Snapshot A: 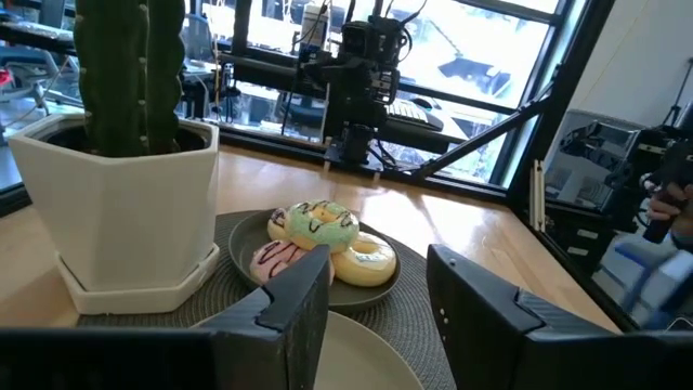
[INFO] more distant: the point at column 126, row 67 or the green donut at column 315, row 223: The green donut at column 315, row 223
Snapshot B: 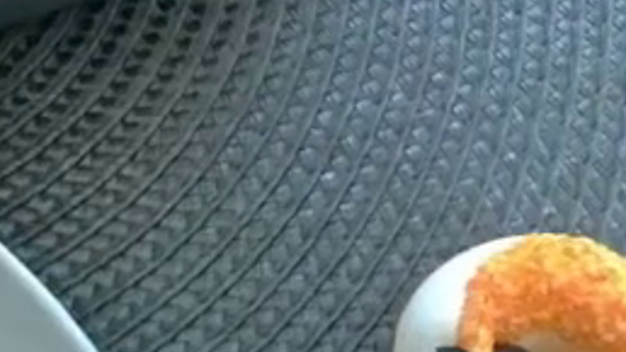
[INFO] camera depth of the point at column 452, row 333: 107 millimetres
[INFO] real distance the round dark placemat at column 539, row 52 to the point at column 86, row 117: 80 millimetres
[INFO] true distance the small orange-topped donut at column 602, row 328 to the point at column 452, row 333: 20 millimetres
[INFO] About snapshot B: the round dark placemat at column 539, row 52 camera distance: 141 millimetres
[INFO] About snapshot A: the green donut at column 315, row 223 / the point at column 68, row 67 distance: 3132 millimetres
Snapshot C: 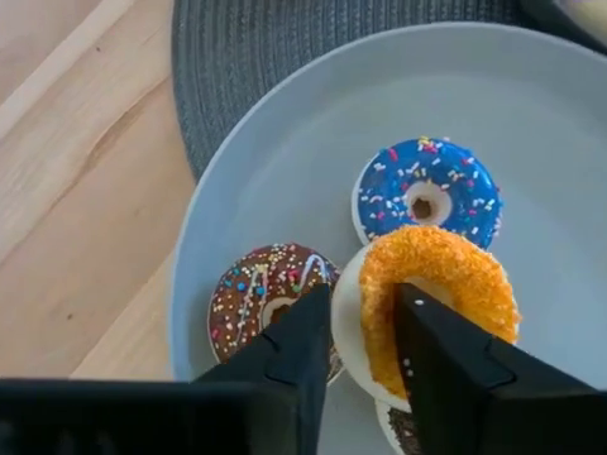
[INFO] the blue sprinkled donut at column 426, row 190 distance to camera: 131 millimetres
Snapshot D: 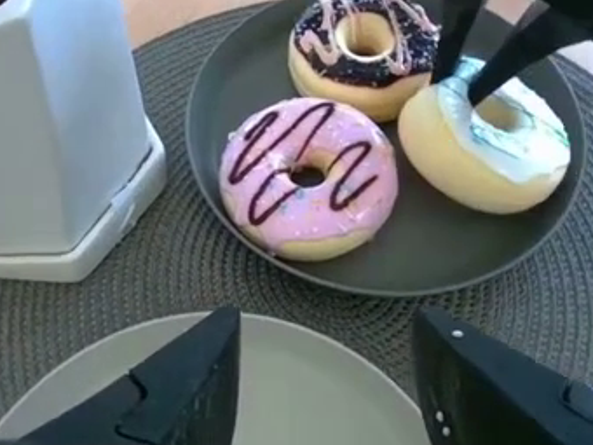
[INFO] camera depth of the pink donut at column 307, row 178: 265 millimetres
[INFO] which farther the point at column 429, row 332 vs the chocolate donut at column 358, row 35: The chocolate donut at column 358, row 35
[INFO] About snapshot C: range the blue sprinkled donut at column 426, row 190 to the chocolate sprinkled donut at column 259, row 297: 63 millimetres
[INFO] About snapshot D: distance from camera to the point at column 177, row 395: 69 millimetres
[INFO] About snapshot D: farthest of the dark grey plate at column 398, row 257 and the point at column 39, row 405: The dark grey plate at column 398, row 257
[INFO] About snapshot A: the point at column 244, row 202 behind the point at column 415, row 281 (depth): 119 millimetres
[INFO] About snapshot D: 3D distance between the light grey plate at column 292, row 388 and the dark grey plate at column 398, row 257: 80 millimetres
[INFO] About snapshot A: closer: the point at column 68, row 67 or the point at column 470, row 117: The point at column 68, row 67
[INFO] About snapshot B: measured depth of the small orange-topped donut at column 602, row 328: 101 millimetres
